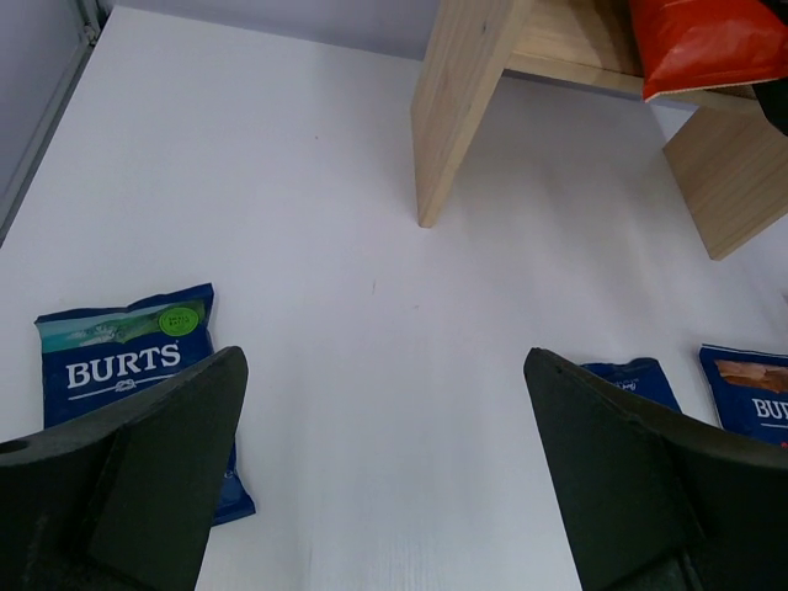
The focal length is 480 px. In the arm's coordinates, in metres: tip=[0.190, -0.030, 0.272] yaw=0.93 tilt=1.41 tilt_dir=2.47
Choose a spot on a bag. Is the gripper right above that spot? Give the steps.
Bag: pixel (102, 353)
Going straight down, the gripper lands at: (322, 496)
Error right in the picture: about -0.178 m
Error up in the picture: about 0.089 m
Picture right, in the arm's axes = (cos(yaw), sin(yaw)) = (cos(0.93), sin(0.93)) = (0.598, 0.802)
Picture up, in the arm's axes = (-sin(yaw), cos(yaw)) = (-0.802, 0.598)
Move = error right * picture right + error up * picture up = -0.178 * (0.598, 0.802) + 0.089 * (-0.802, 0.598) = (-0.178, -0.090) m
Goal = tip + move = (0.190, -0.030) + (-0.178, -0.090) = (0.012, -0.120) m
Length of the move = sqrt((-0.178)^2 + (-0.090)^2) = 0.199 m
Lined up (within 0.02 m)? 0.199 >= 0.02, so no
